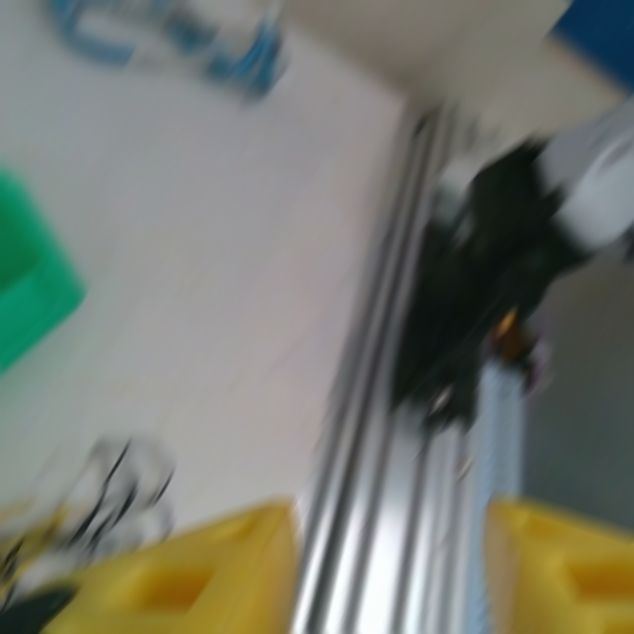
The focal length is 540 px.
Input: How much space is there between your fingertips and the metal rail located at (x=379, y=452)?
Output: 266mm
